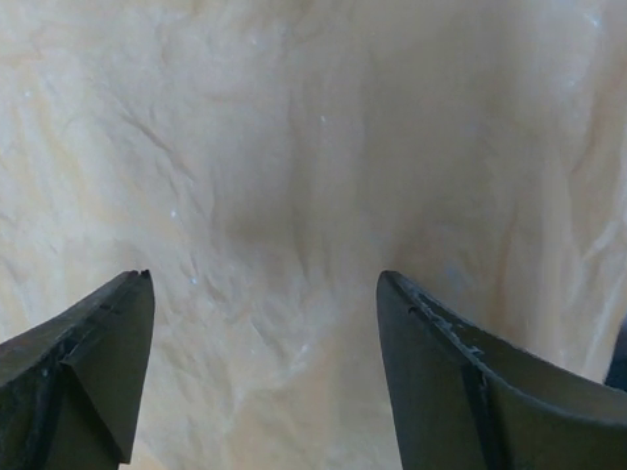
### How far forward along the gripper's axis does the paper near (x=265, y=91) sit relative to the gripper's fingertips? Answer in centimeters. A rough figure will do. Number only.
4

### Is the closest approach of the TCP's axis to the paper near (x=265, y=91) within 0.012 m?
Nope

